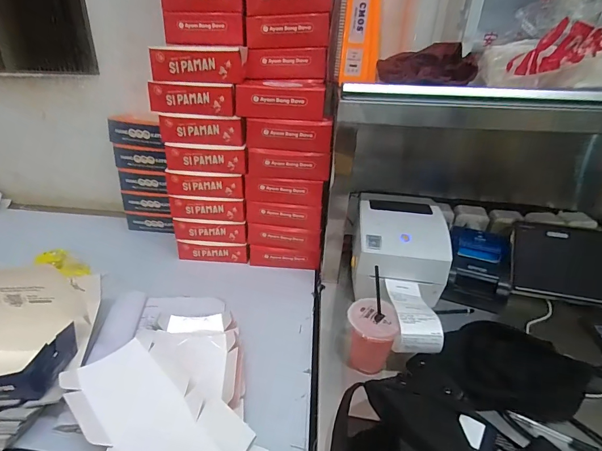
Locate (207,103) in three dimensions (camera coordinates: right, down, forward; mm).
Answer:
(-195, -251, 744)

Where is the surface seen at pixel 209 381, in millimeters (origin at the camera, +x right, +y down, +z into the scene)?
(-151, 252, 586)

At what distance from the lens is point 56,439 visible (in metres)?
0.517

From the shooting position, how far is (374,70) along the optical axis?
2.459 feet

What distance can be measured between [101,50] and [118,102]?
0.446 feet

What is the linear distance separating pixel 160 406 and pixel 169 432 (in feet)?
0.142

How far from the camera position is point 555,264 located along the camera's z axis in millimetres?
896

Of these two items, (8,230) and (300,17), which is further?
(8,230)

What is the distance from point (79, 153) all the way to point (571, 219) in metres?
1.427

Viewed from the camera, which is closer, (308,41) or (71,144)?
(308,41)

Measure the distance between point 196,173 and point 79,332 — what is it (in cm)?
39.6

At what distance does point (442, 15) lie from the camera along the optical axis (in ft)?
2.799

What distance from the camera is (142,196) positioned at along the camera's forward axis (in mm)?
995

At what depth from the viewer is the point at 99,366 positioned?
1.851 feet

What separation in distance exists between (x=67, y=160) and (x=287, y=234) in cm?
77.5

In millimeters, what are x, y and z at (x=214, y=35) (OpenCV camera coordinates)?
(-194, -420, 800)

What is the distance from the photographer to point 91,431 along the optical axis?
0.478m

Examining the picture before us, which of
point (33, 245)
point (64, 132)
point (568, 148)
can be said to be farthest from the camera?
point (568, 148)

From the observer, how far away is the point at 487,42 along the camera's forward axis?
78.4cm

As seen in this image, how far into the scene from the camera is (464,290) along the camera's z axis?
0.810 m

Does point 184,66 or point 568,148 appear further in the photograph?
point 568,148

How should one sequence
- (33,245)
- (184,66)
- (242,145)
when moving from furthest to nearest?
(33,245), (242,145), (184,66)

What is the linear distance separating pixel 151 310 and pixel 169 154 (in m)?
0.341
